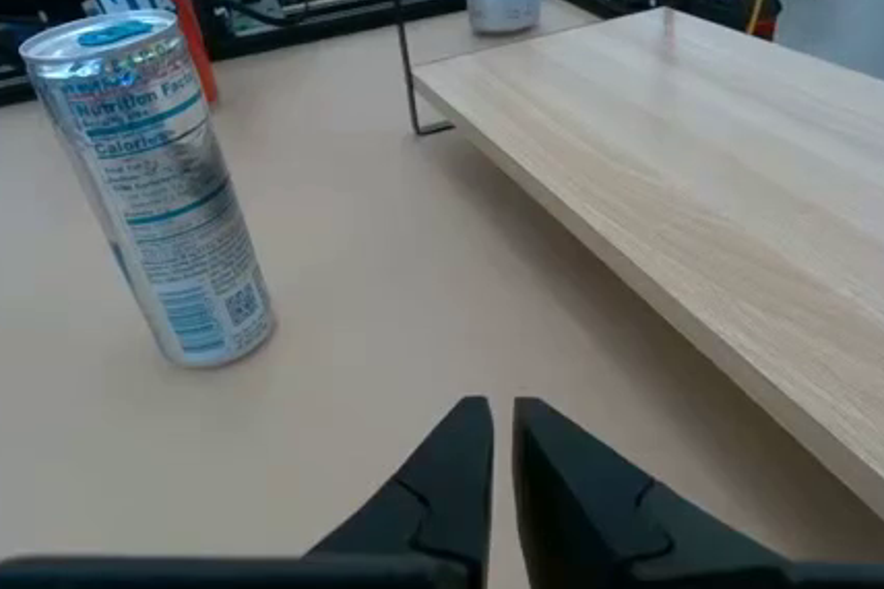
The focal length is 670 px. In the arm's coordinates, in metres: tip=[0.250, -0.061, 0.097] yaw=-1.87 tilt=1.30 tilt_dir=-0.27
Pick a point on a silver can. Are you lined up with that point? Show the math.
Silver can: at (112, 71)
Spot straight below the gripper: below the picture
Gap right in the picture: about -0.113 m
Gap up in the picture: about 0.138 m
Picture right, in the arm's axes = (cos(yaw), sin(yaw)) = (cos(-1.87), sin(-1.87)) = (-0.295, -0.956)
Picture up, in the arm's axes = (-sin(yaw), cos(yaw)) = (0.956, -0.295)
Move = gap right * picture right + gap up * picture up = -0.113 * (-0.295, -0.956) + 0.138 * (0.956, -0.295) = (0.165, 0.067) m
Goal = tip + move = (0.250, -0.061) + (0.165, 0.067) = (0.415, 0.006) m
Length of the move = sqrt(0.165^2 + 0.067^2) = 0.178 m
Lined up (within 0.02 m)? 0.178 >= 0.02, so no
